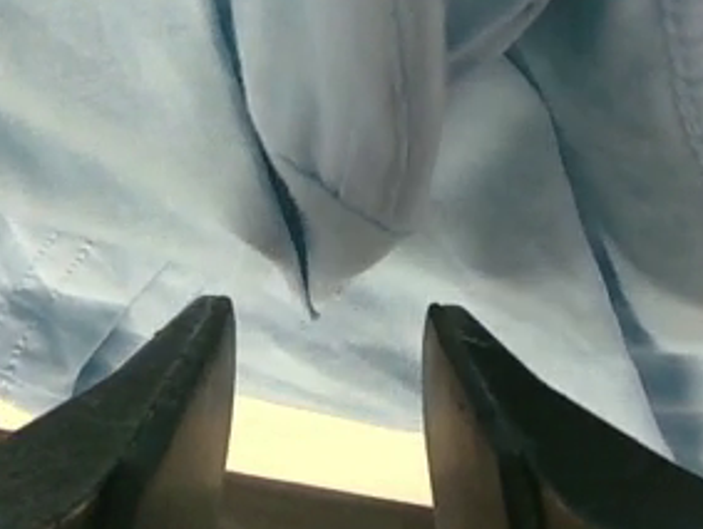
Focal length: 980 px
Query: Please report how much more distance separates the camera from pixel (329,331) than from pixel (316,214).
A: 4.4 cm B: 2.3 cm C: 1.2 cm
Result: A
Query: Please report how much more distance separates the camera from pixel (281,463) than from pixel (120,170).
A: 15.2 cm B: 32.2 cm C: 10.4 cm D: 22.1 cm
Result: A
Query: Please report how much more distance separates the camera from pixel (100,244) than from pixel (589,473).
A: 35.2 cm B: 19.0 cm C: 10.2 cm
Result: C
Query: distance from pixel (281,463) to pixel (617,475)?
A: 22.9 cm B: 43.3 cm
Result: A
